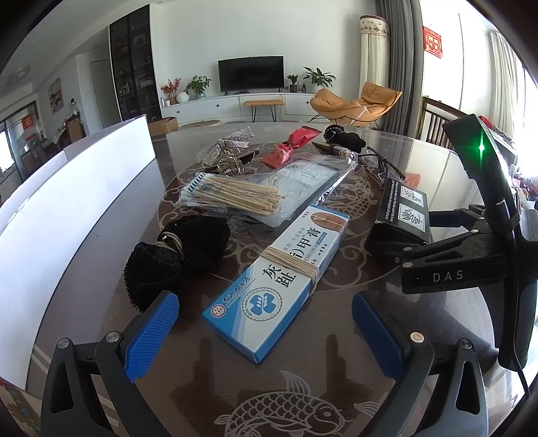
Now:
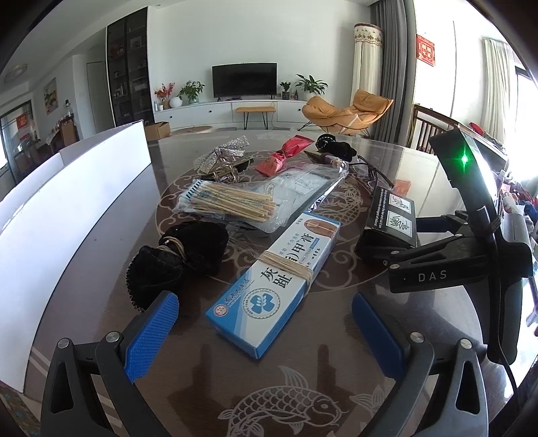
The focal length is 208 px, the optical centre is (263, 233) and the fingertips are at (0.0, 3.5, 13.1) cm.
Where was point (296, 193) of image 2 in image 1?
[303, 185]
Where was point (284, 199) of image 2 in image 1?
[290, 191]
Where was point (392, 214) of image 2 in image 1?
[404, 208]
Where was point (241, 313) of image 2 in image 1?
[240, 315]
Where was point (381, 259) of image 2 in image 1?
[393, 255]
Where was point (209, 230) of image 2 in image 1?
[209, 225]
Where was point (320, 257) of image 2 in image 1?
[327, 253]
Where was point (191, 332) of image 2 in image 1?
[191, 332]
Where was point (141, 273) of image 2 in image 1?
[138, 271]
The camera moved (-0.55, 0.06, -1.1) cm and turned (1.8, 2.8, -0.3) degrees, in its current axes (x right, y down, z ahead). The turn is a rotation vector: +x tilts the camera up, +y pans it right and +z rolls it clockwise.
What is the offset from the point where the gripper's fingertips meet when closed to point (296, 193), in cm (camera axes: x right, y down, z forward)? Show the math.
Match in image 1: (303, 185)
Lens distortion: small
Without the rotation = (303, 185) rotated by (-1.8, -2.8, 0.3) degrees = (293, 192)
Shift in x = 293 − 296 = -3 px, too small to triangulate
Depth by eye ≈ 26.2 cm
Right of the camera ≈ 4.2 cm
Down from the camera ≈ -5.3 cm
From the fingertips = (right, down, depth) − fingertips = (4.2, -5.3, 26.2) − (0.0, 3.5, 13.1) = (4.2, -8.8, 13.1) cm
Between the fingers? no
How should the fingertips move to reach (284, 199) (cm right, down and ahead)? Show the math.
Match in image 1: (290, 191)
Lens distortion: small
Without the rotation = (290, 191) rotated by (-1.8, -2.8, 0.3) degrees = (280, 198)
Shift in x = 280 − 284 = -4 px, too small to triangulate
Depth by eye ≈ 25.0 cm
Right of the camera = (x − centre x) × depth / focal length = (284 − 263) × 25.0 / 208 = 2.5 cm
Down from the camera = (y − centre y) × depth / focal length = (199 − 233) × 25.0 / 208 = -4.1 cm
From the fingertips = (right, down, depth) − fingertips = (2.5, -4.1, 25.0) − (0.0, 3.5, 13.1) = (2.5, -7.6, 11.9) cm
Between the fingers? no
